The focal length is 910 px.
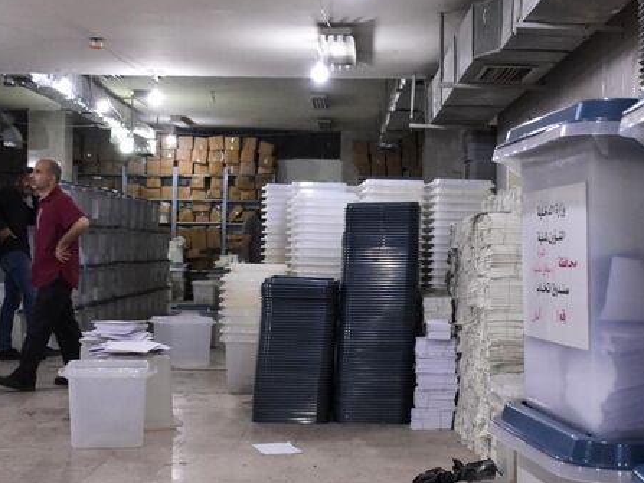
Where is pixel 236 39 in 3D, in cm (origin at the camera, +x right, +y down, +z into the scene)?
(-68, -161, 729)

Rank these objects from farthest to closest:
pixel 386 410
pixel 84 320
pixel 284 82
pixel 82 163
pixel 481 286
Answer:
pixel 82 163 → pixel 284 82 → pixel 84 320 → pixel 386 410 → pixel 481 286

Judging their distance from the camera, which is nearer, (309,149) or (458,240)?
(458,240)

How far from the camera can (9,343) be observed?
804 centimetres

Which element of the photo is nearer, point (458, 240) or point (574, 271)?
point (574, 271)

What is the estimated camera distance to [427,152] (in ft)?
34.2

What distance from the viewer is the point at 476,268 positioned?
4.84 meters

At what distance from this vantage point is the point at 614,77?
499 cm

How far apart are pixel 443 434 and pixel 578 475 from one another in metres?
3.72

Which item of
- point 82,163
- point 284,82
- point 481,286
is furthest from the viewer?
point 82,163

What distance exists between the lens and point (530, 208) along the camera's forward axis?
1.91 m

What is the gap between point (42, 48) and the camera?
761cm

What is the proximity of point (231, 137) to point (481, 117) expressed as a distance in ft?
27.1

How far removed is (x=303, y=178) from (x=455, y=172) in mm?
3018

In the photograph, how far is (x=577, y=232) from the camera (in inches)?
65.0

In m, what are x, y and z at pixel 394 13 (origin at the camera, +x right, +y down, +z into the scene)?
(0.50, -1.59, 6.43)

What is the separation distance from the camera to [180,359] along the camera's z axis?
7948 millimetres

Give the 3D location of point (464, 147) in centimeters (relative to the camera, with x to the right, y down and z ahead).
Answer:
(138, -90, 887)

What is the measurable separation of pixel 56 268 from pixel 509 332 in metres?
3.09

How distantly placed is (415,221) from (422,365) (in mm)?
900

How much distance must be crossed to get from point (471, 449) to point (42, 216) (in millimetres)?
3217

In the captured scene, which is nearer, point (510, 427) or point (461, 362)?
point (510, 427)

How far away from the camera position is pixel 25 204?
7.87 m
